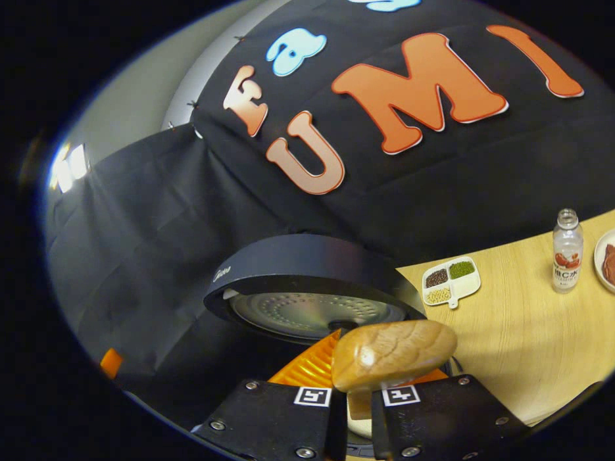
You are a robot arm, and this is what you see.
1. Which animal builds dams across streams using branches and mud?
The beaver
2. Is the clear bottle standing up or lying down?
The clear bottle is standing upright.
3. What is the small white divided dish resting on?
It is resting on the light wooden table.
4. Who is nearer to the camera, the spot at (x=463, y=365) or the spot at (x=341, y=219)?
the spot at (x=463, y=365)
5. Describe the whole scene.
A gripper with black jaws holds a golden-brown, bread-like item in front of a dark round appliance with its lid raised. To the right is a light wood surface with several items on it. Behind everything hangs a black cloth decorated with large orange and blue letters.
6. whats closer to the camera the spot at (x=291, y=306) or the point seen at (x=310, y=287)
the point seen at (x=310, y=287)
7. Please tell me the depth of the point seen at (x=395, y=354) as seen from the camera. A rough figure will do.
6 centimeters
